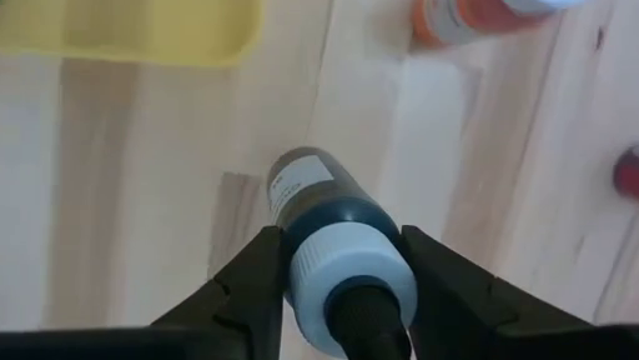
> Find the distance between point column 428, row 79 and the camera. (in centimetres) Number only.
22.4
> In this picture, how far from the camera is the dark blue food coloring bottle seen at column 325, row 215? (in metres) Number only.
0.099
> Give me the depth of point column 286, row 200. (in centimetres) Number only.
11.9
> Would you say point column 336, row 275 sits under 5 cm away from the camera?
no
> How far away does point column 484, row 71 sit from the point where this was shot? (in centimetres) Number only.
22.5
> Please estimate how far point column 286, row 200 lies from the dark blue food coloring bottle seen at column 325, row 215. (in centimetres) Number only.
2.3
